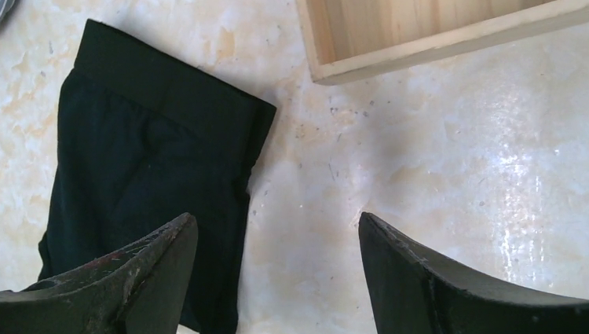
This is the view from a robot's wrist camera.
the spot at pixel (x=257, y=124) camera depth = 0.218 meters.
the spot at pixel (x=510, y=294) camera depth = 0.067 meters.
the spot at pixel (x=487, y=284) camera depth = 0.075 meters.
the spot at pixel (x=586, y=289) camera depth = 0.188 meters.
